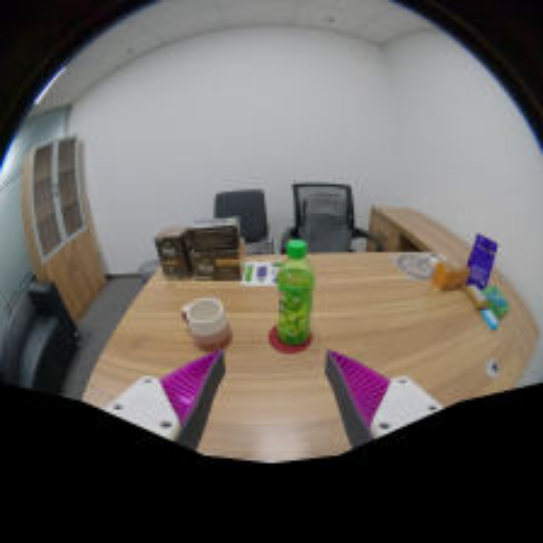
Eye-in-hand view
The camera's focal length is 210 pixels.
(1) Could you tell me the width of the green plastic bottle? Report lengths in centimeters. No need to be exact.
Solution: 5 cm
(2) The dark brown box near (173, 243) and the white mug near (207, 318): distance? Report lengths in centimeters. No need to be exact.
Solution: 26 cm
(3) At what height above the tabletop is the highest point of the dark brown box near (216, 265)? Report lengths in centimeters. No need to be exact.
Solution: 9 cm
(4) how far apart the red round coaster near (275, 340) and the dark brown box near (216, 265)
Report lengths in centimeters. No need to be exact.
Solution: 28 cm
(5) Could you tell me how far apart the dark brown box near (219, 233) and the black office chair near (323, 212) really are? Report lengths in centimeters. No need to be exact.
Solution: 88 cm
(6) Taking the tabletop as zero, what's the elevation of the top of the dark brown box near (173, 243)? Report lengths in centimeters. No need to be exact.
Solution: 15 cm
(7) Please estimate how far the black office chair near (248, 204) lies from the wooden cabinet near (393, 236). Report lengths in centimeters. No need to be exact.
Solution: 100 cm
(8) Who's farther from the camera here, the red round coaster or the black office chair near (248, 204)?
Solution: the black office chair
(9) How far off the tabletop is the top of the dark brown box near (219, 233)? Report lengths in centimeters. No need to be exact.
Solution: 17 cm
